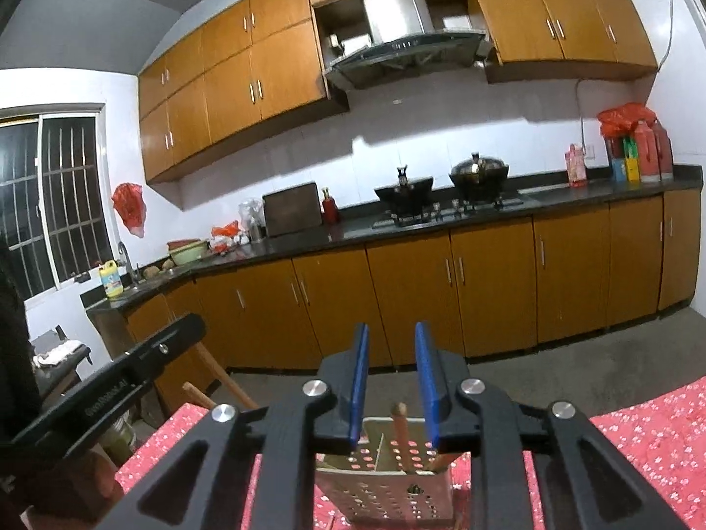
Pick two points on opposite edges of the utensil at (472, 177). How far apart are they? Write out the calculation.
True size ~ 27.9 cm
Edges: (451, 170), (503, 187)
Size in the image = sqrt((503 - 451)**2 + (187 - 170)**2) = 55 px
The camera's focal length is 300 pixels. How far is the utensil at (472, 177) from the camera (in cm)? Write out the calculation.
Distance from the camera = focal length * true size / size in the image = 300 * 27.9 / 55 = 152.2 cm
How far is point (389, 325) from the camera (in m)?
1.46
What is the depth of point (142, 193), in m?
1.70
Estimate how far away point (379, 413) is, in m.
1.27
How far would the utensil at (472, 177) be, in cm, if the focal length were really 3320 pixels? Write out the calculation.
Distance from the camera = focal length * true size / size in the image = 3320 * 27.9 / 55 = 1684.1 cm
